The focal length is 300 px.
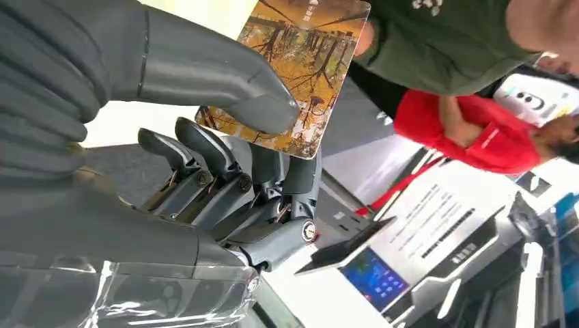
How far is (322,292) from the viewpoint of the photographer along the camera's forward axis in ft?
10.35

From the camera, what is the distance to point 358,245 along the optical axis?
1258 mm

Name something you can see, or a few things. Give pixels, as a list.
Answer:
- person (444, 47)
- card (300, 68)

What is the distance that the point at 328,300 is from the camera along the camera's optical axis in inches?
122.07

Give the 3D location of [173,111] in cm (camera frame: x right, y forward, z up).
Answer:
(-19.4, 48.8, 9.0)

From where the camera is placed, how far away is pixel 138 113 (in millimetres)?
443

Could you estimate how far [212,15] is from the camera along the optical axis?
429mm

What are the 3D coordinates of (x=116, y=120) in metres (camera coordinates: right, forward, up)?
(-0.252, 0.426, 0.066)

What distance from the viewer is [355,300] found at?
3.23 m

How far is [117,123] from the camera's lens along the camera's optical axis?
1.410 ft

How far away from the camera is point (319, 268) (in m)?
1.25
